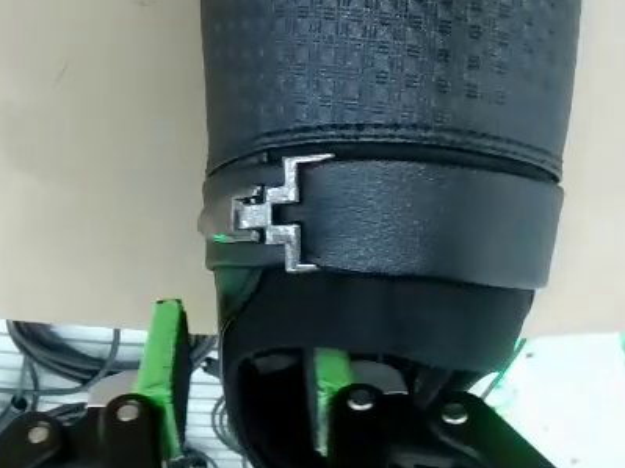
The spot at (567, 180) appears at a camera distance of 21.6 cm.
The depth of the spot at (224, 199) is 11.6 cm.
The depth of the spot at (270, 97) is 11.0 cm.
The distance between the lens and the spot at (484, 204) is 9.9 cm.
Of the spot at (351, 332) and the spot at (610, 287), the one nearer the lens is the spot at (351, 332).
